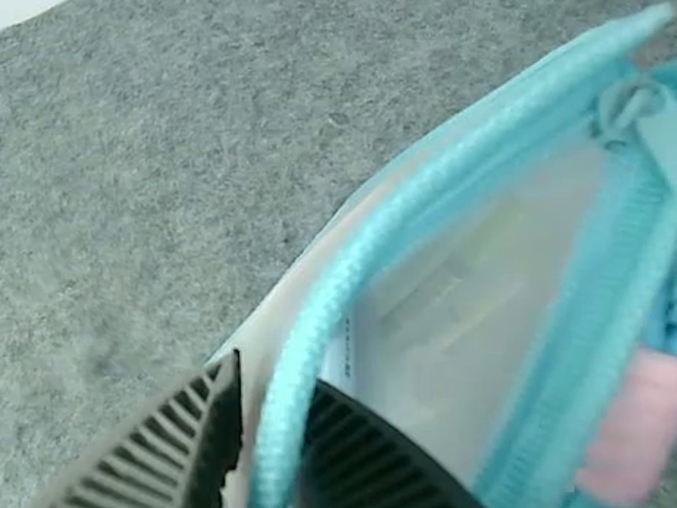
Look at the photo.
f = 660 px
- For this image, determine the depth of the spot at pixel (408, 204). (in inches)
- 4.4 inches.
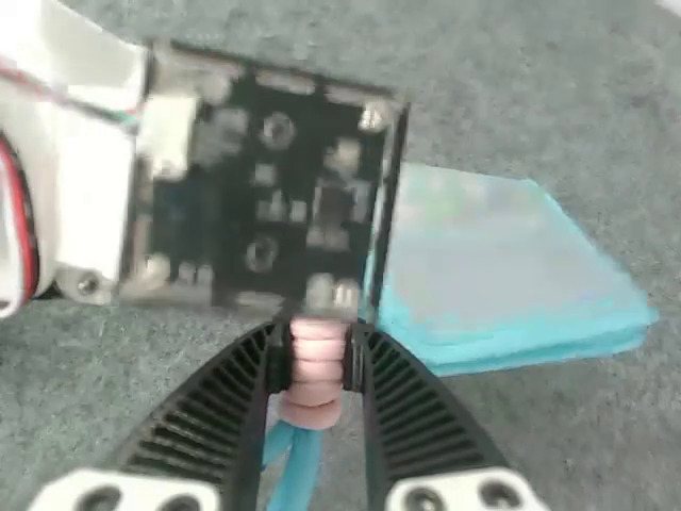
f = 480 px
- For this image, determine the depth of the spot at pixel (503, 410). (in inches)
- 12.3 inches.
